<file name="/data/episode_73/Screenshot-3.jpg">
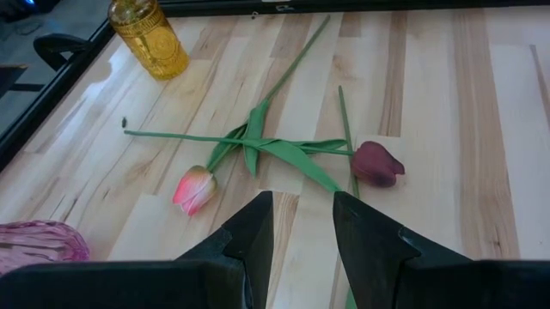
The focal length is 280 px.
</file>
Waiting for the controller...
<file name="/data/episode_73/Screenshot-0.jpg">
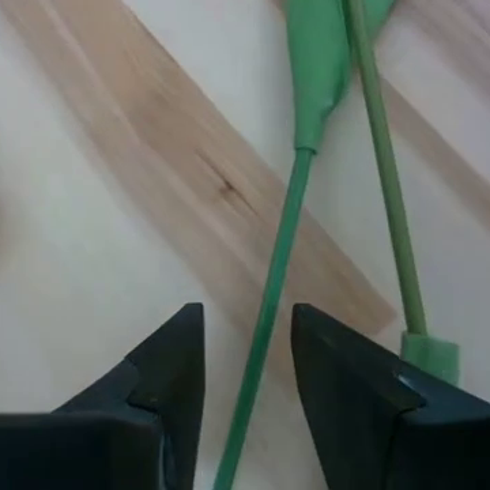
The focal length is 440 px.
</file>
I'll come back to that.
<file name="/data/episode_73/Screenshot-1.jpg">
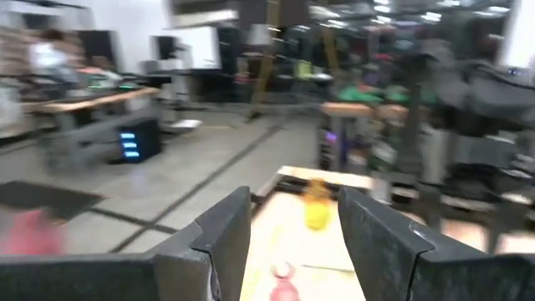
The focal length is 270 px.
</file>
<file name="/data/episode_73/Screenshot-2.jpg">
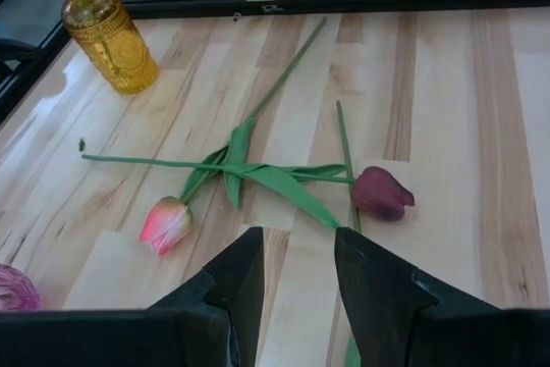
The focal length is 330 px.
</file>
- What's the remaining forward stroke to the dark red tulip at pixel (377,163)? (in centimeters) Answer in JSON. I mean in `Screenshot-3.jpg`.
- {"answer_cm": 13.0}
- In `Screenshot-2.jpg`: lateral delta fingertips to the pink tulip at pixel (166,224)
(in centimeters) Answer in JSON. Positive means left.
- {"left_cm": 9.3}
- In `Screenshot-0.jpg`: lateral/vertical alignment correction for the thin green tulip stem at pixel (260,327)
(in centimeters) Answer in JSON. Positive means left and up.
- {"left_cm": -0.5, "up_cm": -0.7}
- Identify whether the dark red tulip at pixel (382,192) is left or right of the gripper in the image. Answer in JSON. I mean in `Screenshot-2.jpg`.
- {"answer": "right"}
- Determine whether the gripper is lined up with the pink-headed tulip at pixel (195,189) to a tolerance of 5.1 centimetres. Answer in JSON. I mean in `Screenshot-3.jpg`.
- {"answer": false}
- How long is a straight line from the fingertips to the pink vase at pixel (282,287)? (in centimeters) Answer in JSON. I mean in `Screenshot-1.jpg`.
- {"answer_cm": 36.5}
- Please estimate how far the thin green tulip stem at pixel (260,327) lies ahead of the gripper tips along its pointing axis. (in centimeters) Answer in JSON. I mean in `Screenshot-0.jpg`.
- {"answer_cm": 1.2}
